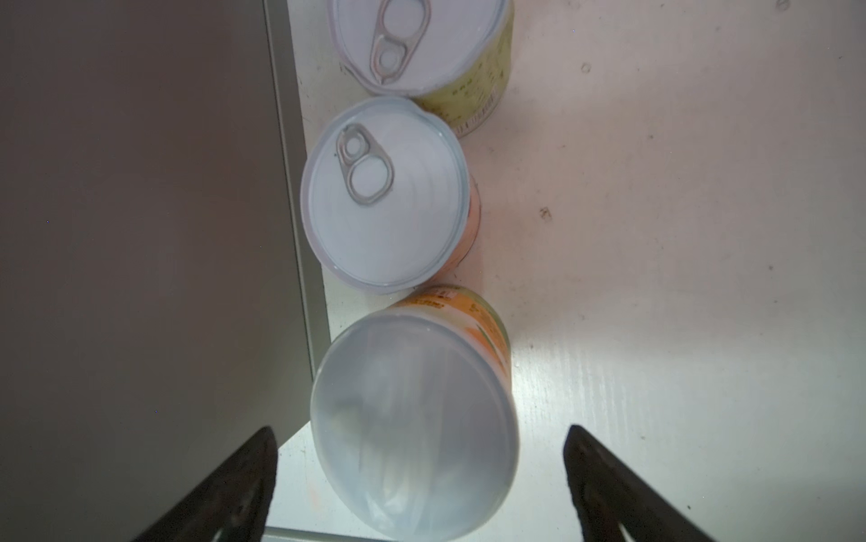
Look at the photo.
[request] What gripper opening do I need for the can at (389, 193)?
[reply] Around 7.5 cm across.
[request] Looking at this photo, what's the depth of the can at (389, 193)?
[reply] The camera is 12.7 cm from the can at (389, 193).
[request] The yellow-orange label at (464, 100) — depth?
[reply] It's roughly 13.3 cm from the lens.
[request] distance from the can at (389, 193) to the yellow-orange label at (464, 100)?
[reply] Straight line: 5.2 cm.
